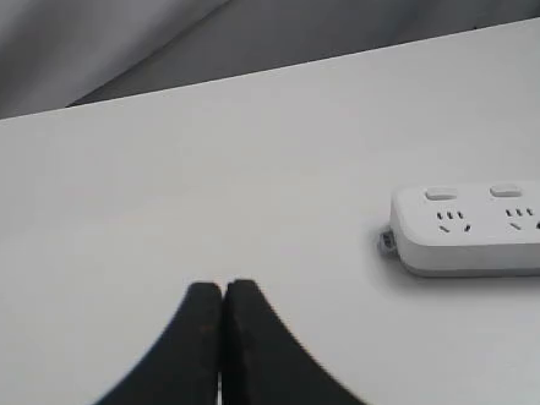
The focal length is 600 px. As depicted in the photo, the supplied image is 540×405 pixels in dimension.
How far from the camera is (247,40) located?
2.824ft

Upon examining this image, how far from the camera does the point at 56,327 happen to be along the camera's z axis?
37.8cm

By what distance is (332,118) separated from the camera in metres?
0.58

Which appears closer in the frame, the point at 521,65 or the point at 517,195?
the point at 517,195

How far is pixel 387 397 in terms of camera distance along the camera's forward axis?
0.32m

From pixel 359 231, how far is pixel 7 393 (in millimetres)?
250

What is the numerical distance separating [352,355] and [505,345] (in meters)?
0.08

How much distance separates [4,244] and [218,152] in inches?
7.82

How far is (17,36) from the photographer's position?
744 millimetres

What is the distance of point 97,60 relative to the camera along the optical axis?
0.80 meters

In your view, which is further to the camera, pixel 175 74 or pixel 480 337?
pixel 175 74

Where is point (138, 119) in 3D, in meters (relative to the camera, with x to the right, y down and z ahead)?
(-0.136, -0.086, 0.614)

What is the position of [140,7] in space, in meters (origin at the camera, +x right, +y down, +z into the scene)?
(-0.171, -0.257, 0.780)

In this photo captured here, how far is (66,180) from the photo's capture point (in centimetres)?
52.5

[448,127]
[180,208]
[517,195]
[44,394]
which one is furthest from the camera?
[448,127]

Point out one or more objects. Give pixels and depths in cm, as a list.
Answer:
- bare worktop [14, 289]: 41.0 cm
- power strip [502, 228]: 37.9 cm

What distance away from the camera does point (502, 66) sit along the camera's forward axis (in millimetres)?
646

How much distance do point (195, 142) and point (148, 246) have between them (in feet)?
0.51
